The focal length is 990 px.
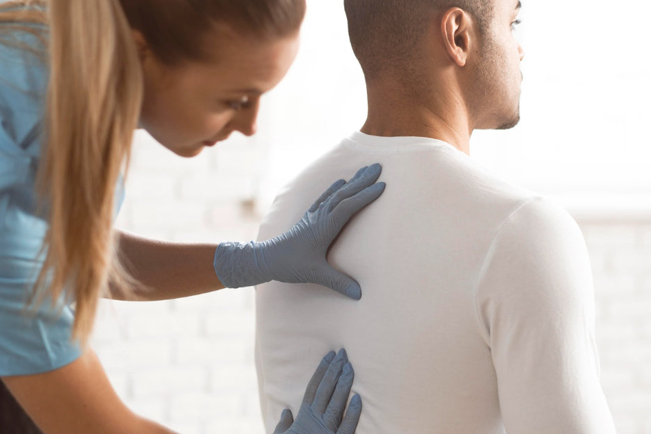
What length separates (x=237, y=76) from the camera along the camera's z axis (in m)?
0.94

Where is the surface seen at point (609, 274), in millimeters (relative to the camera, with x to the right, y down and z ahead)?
(943, 189, 3273)

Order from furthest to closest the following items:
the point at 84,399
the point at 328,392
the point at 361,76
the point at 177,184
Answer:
the point at 361,76, the point at 177,184, the point at 328,392, the point at 84,399

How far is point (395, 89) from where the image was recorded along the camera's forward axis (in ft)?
4.12

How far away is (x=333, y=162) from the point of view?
126 centimetres

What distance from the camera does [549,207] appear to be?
1.01 metres

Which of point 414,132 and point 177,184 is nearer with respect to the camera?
point 414,132

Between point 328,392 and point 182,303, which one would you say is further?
point 182,303

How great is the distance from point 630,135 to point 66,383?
10.1 ft

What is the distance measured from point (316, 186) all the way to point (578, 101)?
2507mm

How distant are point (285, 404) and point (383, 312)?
225mm

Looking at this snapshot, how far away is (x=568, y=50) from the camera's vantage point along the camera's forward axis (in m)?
3.53

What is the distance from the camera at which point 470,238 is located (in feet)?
3.37

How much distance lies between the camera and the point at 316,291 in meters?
1.19

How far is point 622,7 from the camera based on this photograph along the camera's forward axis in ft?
11.8

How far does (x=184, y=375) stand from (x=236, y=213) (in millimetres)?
489

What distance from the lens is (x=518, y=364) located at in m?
0.98

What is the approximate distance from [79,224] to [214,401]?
6.82 ft

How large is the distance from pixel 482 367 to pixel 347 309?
181mm

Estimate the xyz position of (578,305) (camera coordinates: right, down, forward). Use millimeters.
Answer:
(254, 89, 987)

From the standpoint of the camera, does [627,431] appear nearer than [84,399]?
No

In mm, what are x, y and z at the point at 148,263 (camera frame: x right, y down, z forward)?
(-245, 65, 1366)

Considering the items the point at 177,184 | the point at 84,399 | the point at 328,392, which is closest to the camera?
the point at 84,399
